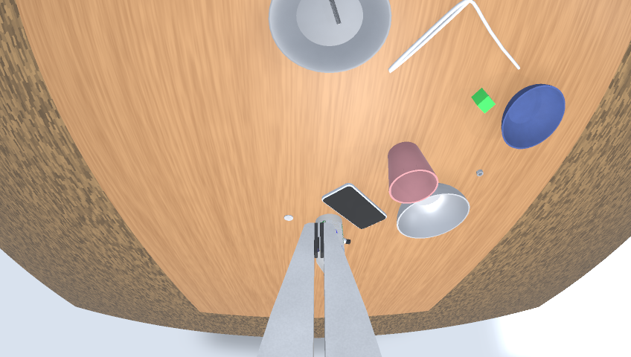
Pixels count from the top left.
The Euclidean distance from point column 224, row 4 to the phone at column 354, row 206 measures 43.4 cm.
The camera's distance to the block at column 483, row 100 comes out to 39.1 cm.
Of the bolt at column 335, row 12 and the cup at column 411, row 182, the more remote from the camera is the cup.
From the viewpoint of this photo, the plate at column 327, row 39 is 34.9 cm away.
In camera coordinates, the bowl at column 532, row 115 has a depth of 42.9 cm.
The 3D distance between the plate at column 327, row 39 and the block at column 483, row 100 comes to 24.6 cm.
